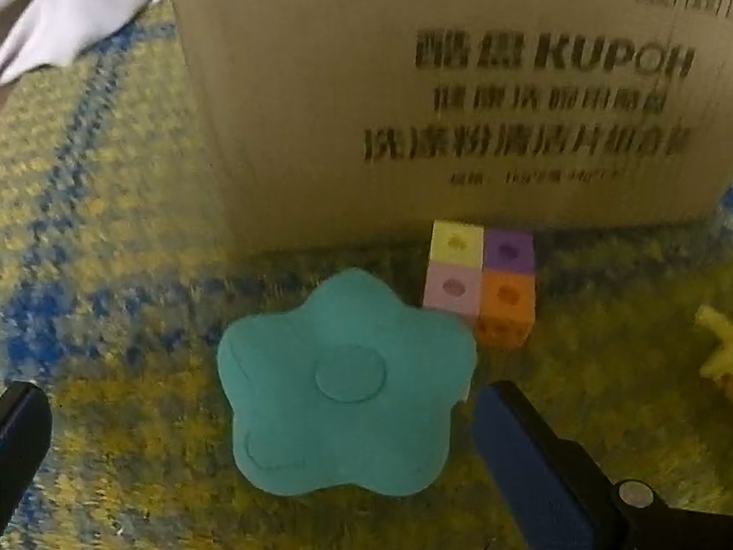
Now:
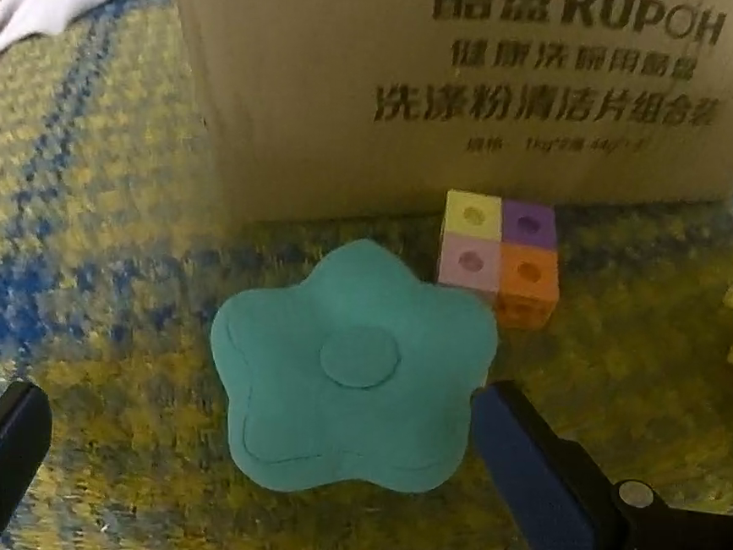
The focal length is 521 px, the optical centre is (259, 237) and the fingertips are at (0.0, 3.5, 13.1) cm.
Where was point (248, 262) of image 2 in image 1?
[251, 289]
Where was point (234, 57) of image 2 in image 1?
[236, 108]
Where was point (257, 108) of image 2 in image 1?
[258, 152]
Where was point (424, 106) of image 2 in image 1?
[409, 146]
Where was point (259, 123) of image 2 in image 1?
[261, 164]
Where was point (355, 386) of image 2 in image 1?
[347, 401]
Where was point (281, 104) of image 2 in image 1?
[279, 148]
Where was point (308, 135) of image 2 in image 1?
[304, 174]
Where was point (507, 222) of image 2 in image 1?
[489, 250]
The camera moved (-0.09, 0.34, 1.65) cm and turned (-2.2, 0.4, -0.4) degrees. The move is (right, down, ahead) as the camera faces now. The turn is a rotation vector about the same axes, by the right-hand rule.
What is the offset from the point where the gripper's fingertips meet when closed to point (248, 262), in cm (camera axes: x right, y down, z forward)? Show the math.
In image 1: (251, 289)
Lens distortion: small
Without the rotation = (251, 289) rotated by (2.2, -0.4, 0.4) degrees = (247, 269)
Parallax in y = 269 - 262 = 7 px, too small to triangulate
Estimated depth: about 18.6 cm
Right of the camera = (x - centre x) * depth / focal length = (248 - 259) * 18.6 / 521 = -0.4 cm
Down from the camera = (y - centre y) * depth / focal length = (262 - 237) * 18.6 / 521 = 0.9 cm
Offset = (right, down, depth) - fingertips = (-0.4, 0.9, 18.6) - (0.0, 3.5, 13.1) = (-0.4, -2.6, 5.5) cm
Between the fingers? no
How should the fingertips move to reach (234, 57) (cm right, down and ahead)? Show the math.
In image 1: (236, 108)
Lens distortion: too large to triangulate
Estimated depth: about 13.7 cm
Right of the camera: about -0.7 cm
Down from the camera: about -5.0 cm
Offset = (right, down, depth) - fingertips = (-0.7, -5.0, 13.7) - (0.0, 3.5, 13.1) = (-0.7, -8.5, 0.6) cm
Between the fingers? no
